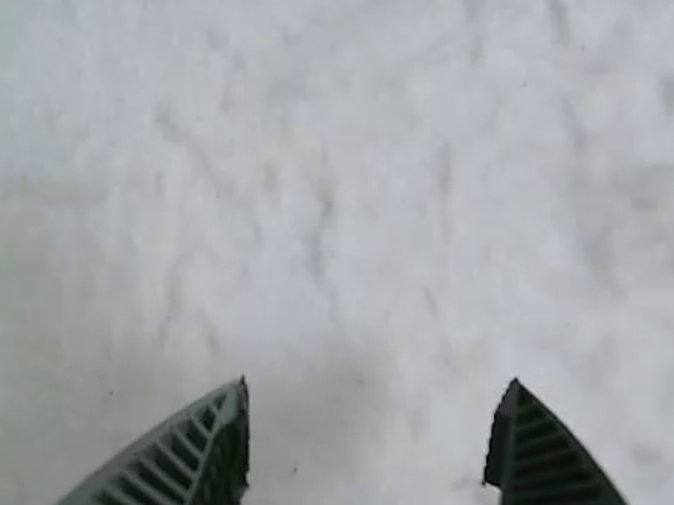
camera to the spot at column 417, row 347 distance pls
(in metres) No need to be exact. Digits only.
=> 0.17
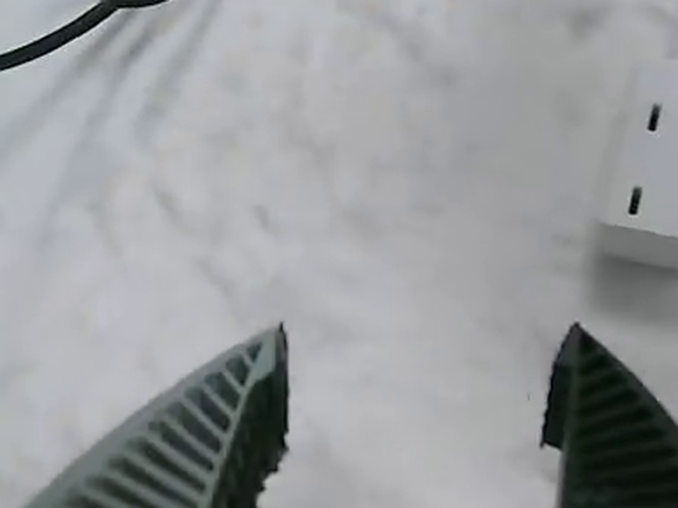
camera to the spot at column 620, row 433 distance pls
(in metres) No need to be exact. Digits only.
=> 0.10
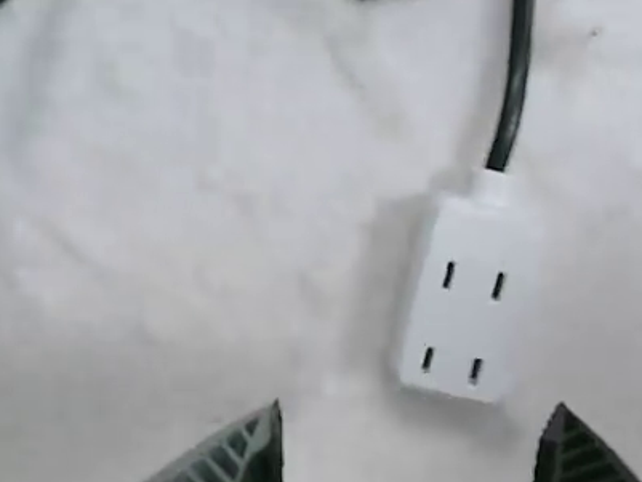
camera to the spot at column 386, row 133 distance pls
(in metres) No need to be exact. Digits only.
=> 0.18
